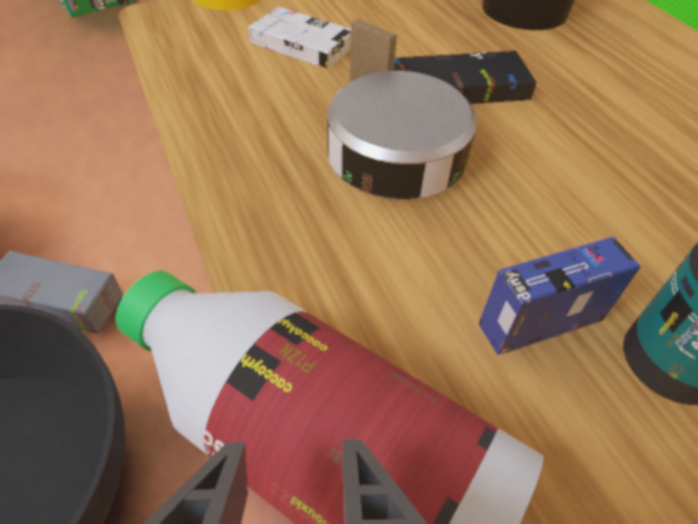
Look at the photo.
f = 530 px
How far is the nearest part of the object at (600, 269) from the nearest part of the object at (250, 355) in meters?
0.05 m.
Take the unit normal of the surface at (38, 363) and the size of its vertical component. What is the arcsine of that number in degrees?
28 degrees.
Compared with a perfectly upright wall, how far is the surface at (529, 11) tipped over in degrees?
3 degrees.
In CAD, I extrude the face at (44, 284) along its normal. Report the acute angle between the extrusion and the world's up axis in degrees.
0 degrees.
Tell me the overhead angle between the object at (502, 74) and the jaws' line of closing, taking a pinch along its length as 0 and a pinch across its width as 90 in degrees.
7 degrees.
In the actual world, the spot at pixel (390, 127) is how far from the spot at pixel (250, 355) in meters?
0.17 m.
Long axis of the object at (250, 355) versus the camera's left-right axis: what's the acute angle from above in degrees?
35 degrees.
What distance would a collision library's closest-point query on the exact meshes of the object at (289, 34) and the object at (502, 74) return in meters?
0.04 m.
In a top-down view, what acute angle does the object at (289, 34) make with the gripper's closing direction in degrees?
32 degrees.
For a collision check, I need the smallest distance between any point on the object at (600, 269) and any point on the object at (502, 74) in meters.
0.16 m.
